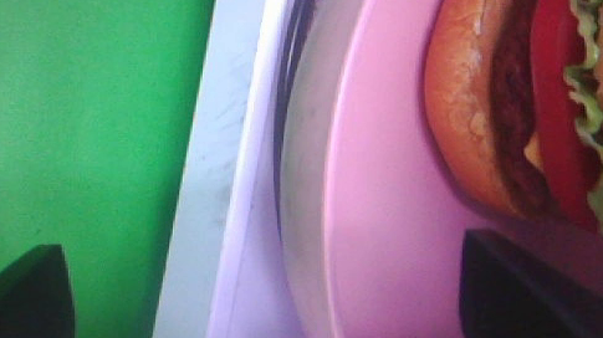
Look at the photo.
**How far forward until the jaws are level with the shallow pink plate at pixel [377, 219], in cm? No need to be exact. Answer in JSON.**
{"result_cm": 8}

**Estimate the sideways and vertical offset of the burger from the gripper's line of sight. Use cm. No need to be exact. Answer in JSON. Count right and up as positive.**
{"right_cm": 8, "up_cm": 2}

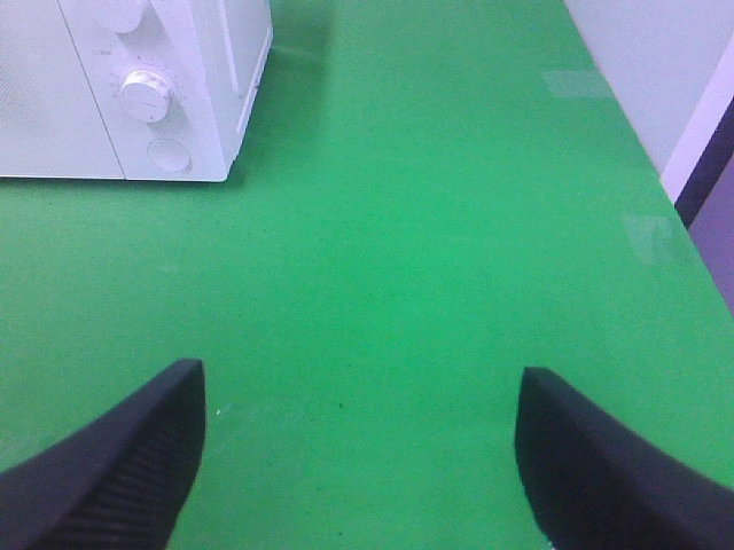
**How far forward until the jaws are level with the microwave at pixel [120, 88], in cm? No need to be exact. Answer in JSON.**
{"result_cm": 37}

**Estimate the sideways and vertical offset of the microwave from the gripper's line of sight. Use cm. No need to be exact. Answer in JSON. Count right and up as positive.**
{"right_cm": -19, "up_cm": 3}

